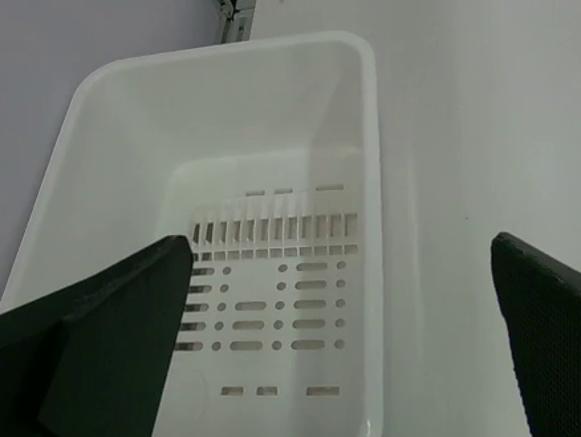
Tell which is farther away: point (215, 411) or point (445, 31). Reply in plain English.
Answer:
Of point (215, 411) and point (445, 31), the one sitting further away is point (445, 31).
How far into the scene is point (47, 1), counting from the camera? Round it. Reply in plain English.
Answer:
Looking through the camera, point (47, 1) is about 45 centimetres away.
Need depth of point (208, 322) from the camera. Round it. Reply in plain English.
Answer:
Point (208, 322) lies at roughly 50 centimetres from the camera.
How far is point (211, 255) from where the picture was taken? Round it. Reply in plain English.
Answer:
In this image, the depth of point (211, 255) is roughly 54 centimetres.
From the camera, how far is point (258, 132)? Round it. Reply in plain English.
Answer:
Point (258, 132) has a depth from the camera of 55 centimetres.
